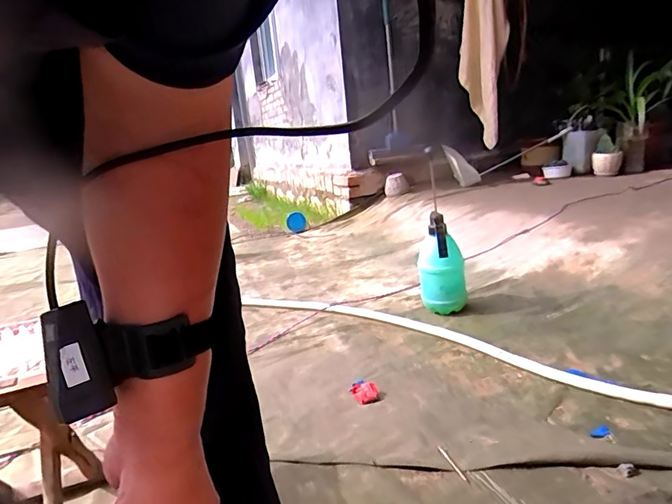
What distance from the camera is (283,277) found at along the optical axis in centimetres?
188.3

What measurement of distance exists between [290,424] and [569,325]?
0.708 m

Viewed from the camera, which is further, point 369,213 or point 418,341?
point 369,213

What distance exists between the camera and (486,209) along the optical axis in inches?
78.10

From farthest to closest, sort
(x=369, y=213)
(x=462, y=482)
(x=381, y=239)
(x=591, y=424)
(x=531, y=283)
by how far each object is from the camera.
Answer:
(x=369, y=213) > (x=381, y=239) > (x=531, y=283) > (x=591, y=424) > (x=462, y=482)

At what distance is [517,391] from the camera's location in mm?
868

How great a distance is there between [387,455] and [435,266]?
65.1 cm

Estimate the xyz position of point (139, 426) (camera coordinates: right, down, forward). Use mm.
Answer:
(-129, 115, 291)

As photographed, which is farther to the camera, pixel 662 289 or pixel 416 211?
pixel 416 211

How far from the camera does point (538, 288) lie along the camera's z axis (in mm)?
1301

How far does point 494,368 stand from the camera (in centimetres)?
95.4

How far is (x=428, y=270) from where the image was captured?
1.293 metres

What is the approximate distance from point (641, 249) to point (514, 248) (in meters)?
0.390

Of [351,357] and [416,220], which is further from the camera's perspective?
[416,220]

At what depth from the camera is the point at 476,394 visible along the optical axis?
34.80 inches

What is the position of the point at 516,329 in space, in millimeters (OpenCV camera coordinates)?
(433, 187, 1109)

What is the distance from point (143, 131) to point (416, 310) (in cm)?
117.3

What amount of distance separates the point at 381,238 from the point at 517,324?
3.775 ft

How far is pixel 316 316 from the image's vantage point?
1379 mm

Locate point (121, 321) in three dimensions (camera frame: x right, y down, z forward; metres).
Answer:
(-0.145, 0.047, 0.298)

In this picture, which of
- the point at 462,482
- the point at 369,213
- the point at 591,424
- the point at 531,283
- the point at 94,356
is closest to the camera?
the point at 94,356

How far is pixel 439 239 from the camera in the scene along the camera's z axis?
1.222 metres

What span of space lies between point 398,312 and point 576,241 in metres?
0.598
